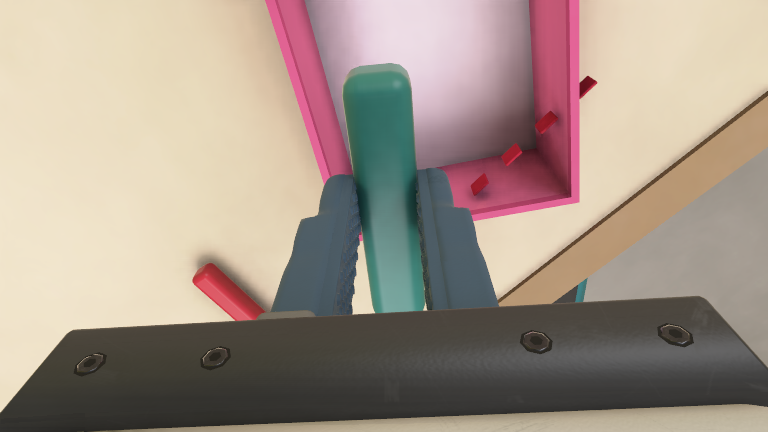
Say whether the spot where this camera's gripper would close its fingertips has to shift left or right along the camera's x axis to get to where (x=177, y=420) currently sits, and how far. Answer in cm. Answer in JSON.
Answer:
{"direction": "left", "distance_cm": 3.0}

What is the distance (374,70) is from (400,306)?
0.296 feet

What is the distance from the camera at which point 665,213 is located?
0.40 meters

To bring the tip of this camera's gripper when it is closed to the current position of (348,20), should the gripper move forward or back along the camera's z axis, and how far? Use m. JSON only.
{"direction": "forward", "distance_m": 0.157}

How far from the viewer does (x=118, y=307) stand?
1.533 feet

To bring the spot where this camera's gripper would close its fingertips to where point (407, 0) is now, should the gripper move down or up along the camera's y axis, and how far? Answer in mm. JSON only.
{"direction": "up", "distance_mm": 142}

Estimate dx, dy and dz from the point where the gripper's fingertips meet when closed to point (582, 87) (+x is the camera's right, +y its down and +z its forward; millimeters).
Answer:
(123, -73, 120)

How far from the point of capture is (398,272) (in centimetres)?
17.0

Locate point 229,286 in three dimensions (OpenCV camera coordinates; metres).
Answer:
(-0.149, 0.068, 0.434)

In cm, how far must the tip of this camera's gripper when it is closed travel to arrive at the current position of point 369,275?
3.3

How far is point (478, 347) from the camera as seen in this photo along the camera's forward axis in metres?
0.07

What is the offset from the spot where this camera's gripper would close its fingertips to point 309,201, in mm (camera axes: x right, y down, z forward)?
(-67, -6, 237)

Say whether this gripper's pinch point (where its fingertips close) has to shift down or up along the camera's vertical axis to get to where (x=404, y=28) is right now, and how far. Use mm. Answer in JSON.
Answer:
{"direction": "up", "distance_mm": 127}

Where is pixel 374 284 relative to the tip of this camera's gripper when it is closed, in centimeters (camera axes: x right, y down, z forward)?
(-0.5, 3.4, 1.1)

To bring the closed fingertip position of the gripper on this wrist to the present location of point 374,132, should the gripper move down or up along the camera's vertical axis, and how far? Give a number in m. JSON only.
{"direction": "up", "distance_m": 0.019}

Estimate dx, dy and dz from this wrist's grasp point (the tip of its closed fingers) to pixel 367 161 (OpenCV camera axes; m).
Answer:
(-0.007, -0.010, -0.017)

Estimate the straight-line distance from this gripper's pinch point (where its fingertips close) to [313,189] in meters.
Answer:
0.24

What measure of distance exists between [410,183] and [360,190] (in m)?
0.02

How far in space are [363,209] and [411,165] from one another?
0.076 feet

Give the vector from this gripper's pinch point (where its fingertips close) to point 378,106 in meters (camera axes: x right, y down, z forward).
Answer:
(-0.003, -0.026, -0.026)
